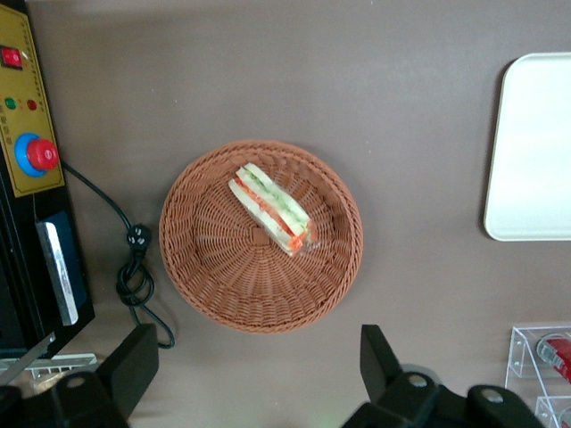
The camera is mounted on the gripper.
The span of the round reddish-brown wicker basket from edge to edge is 29.2 cm.
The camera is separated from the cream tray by 50.6 cm.
